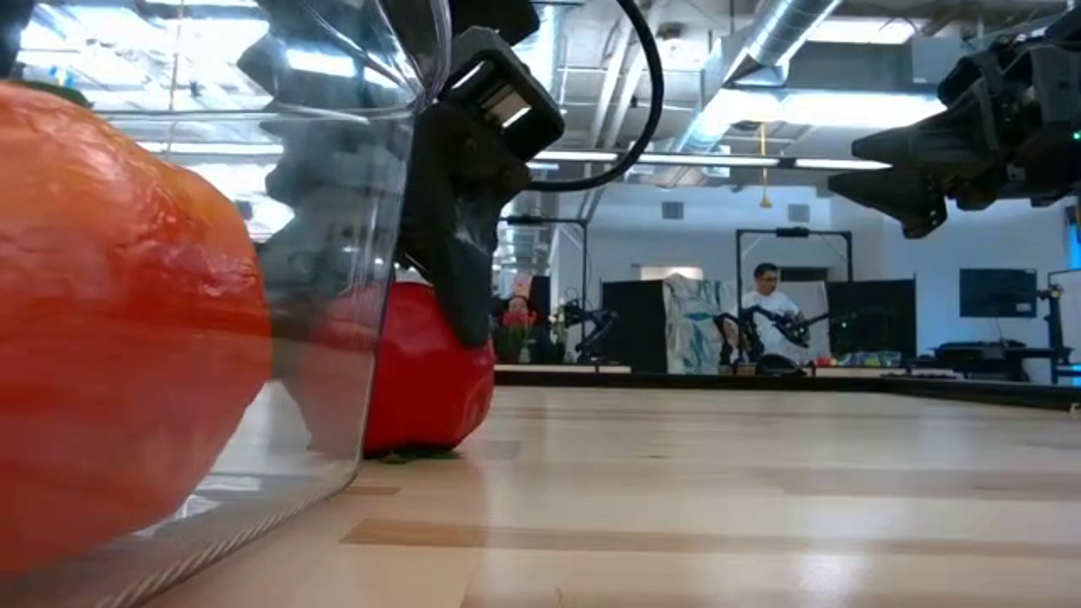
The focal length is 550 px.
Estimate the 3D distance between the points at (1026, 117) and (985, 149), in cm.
2.7
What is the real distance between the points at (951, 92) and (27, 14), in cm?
67.7
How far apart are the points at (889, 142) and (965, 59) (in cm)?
9.6
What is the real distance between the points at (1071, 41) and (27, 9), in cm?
73.5
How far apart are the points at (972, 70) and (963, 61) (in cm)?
1.2
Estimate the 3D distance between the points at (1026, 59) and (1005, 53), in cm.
7.1
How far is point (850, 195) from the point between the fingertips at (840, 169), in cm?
3.4
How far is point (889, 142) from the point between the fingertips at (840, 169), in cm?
4.3
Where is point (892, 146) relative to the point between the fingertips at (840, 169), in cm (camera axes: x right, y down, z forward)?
1.3, -0.6, -4.1
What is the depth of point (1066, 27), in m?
0.397
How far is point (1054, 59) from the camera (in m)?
0.317
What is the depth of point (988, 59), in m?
0.390
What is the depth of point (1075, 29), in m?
0.391
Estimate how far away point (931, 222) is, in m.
0.450
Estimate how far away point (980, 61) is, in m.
0.393
